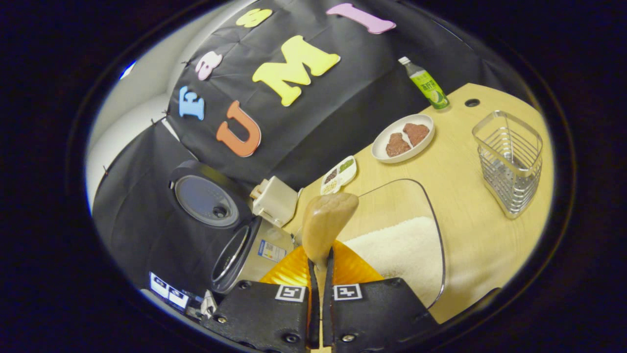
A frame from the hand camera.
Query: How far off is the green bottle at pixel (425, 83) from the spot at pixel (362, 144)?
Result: 0.41 metres.
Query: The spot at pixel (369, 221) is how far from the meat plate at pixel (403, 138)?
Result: 0.32 metres.
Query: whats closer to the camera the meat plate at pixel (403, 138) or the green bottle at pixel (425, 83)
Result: The green bottle.
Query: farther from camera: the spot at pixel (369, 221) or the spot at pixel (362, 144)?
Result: The spot at pixel (362, 144).
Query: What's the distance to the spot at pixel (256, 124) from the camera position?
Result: 0.70 metres.
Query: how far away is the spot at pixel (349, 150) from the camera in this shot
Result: 0.67 metres.
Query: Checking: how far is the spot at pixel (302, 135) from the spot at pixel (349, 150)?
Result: 0.23 metres.
